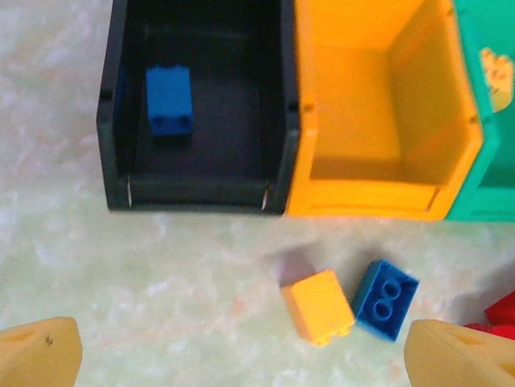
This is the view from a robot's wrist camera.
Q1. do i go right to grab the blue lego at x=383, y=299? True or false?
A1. True.

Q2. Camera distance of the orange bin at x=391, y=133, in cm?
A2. 32.5 centimeters.

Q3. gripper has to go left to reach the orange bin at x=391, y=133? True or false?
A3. False.

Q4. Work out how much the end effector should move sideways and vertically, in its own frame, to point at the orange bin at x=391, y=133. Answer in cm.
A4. Right 12.6 centimeters, down 4.0 centimeters.

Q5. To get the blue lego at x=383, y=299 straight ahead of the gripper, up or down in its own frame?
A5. Down.

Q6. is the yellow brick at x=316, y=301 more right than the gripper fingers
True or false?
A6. True.

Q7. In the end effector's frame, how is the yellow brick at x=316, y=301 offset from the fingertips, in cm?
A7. Right 4.8 centimeters, down 11.0 centimeters, forward 11.6 centimeters.

